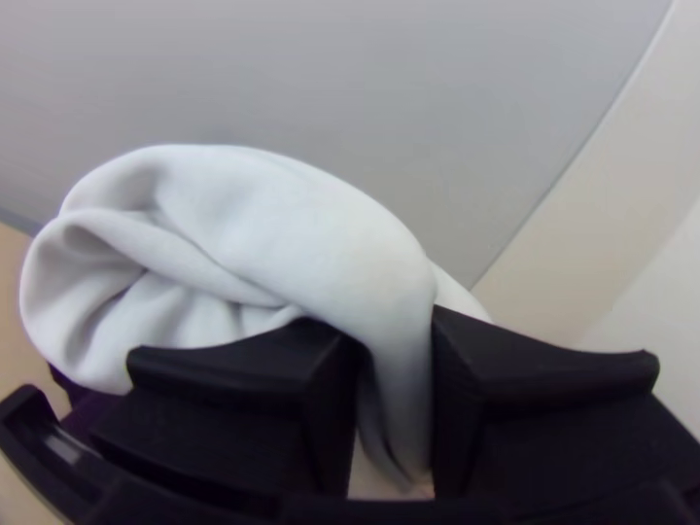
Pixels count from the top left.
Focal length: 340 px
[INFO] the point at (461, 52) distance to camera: 28.7 cm
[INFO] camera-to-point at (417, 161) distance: 37.7 cm
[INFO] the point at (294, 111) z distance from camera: 29.8 cm
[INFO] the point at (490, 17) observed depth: 26.0 cm
